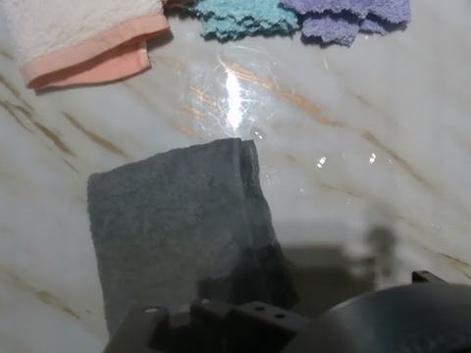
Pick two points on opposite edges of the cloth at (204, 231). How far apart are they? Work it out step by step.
Physical size ≈ 16.0 cm
Edges: (95, 249), (270, 221)
Size in the image = √((270 - 95)² + (249 - 221)²) = 177 px
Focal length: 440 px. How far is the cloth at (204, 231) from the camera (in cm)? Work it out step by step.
Depth = focal length · physical size / size in the image = 440 · 16.0 / 177 = 39.8 cm
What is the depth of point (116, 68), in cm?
41.8
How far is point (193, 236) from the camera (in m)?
0.39
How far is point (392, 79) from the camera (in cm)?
42.6
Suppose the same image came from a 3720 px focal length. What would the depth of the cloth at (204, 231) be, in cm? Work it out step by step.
Depth = focal length · physical size / size in the image = 3720 · 16.0 / 177 = 336.3 cm
